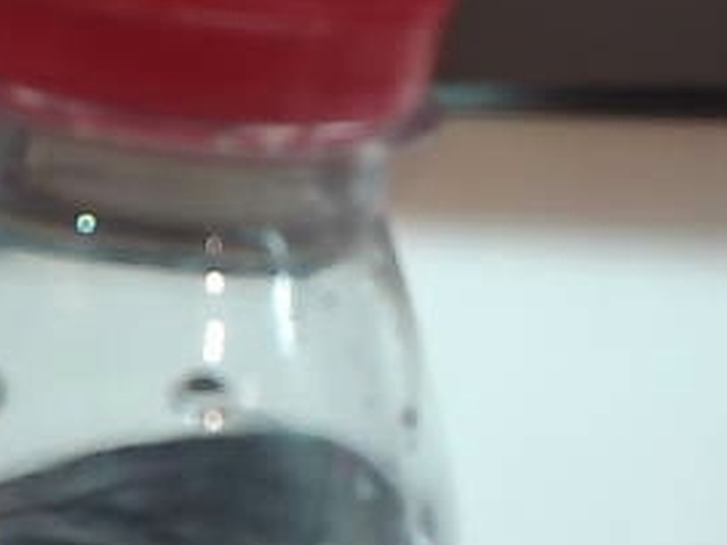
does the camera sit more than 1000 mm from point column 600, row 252 Nope
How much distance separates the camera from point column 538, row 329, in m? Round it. About 0.47 m
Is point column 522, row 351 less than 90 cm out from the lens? Yep
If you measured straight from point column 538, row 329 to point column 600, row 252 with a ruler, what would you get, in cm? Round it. About 6 cm
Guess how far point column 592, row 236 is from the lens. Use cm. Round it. About 51 cm
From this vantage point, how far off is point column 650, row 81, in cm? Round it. About 57 cm
